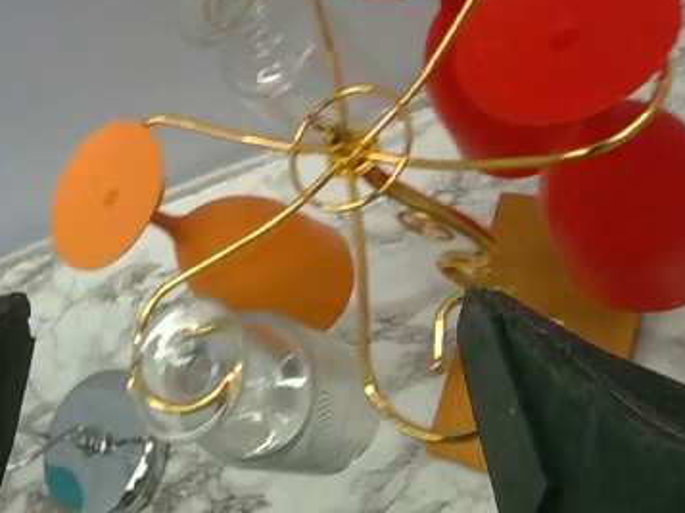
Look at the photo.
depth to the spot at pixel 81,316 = 81.1 cm
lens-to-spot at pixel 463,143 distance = 40.2 cm
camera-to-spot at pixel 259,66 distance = 37.9 cm
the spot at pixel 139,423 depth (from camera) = 69.9 cm
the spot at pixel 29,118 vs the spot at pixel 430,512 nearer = the spot at pixel 430,512
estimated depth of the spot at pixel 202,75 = 66.7 cm
